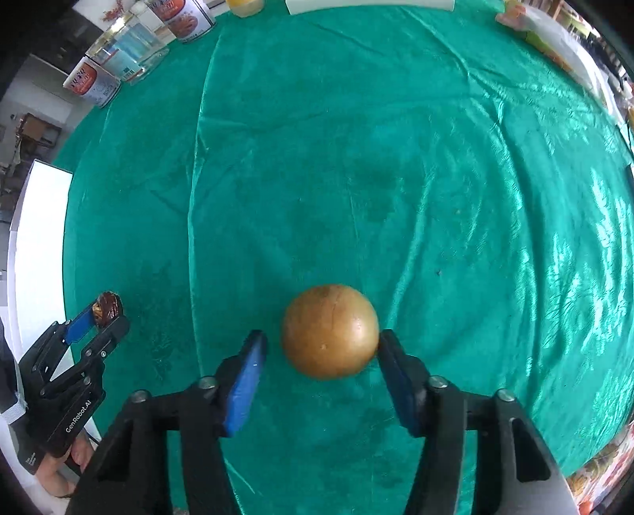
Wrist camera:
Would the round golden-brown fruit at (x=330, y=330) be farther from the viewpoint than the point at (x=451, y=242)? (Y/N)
N.

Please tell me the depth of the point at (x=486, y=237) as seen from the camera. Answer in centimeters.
Roughly 12.4cm.

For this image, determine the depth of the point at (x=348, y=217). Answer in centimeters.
Roughly 14.0cm.

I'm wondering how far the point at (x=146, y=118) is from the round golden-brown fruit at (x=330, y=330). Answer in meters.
Roughly 0.304m.

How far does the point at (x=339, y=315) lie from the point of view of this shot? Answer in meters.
Roughly 0.100m.

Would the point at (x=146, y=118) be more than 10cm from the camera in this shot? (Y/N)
Y.

